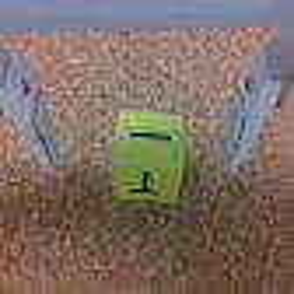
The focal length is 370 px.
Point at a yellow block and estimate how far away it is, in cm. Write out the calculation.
Position in the image: (148, 155)
Edges: (148, 113), (148, 197)
Size in pixels = 197 - 113 = 84 px
Actual size ≈ 4.3 cm
Distance from the camera = focal length * actual size / size in pixels = 370 * 4.3 / 84 = 18.9 cm
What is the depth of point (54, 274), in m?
0.173
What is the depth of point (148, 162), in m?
0.170
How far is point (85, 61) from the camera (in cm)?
26.8
